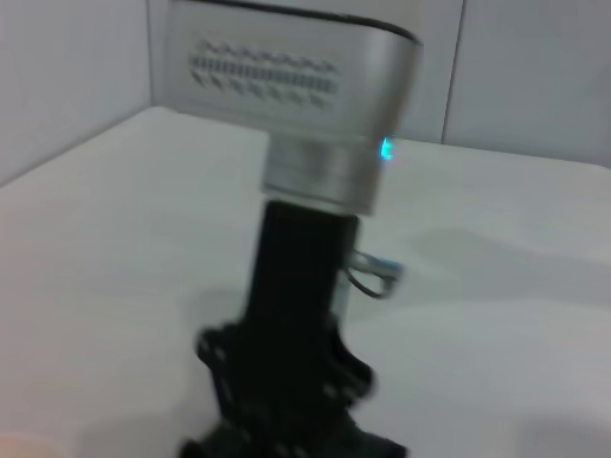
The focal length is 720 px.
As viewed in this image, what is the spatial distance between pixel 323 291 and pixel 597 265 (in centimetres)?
39.7

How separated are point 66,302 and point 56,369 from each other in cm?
8.1

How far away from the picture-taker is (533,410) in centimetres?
44.7

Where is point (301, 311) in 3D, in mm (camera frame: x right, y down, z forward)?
(-2, 37, 321)

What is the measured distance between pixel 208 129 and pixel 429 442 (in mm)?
577

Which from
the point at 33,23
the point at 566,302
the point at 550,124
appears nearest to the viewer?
the point at 566,302

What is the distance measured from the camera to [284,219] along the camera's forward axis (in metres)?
0.32

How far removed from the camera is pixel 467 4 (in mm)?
821

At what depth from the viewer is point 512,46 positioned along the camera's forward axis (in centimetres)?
82.9

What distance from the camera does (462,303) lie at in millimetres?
558

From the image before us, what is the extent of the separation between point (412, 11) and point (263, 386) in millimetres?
617

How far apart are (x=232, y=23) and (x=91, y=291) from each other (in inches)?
12.11

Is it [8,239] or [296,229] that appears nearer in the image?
[296,229]

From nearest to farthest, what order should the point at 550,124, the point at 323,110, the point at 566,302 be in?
the point at 323,110 < the point at 566,302 < the point at 550,124

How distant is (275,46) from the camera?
0.29 metres

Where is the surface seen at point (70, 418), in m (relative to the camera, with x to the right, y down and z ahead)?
(-0.135, 0.109, 0.414)

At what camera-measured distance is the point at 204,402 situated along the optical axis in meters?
0.43

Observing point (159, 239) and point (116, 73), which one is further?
point (116, 73)

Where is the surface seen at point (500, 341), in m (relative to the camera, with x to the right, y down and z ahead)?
(0.139, 0.080, 0.514)

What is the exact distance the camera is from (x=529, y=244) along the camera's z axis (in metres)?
0.66

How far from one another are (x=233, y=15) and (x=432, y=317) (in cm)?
31.3

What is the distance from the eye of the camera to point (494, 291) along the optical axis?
57.8 centimetres

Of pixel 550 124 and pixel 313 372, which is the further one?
pixel 550 124
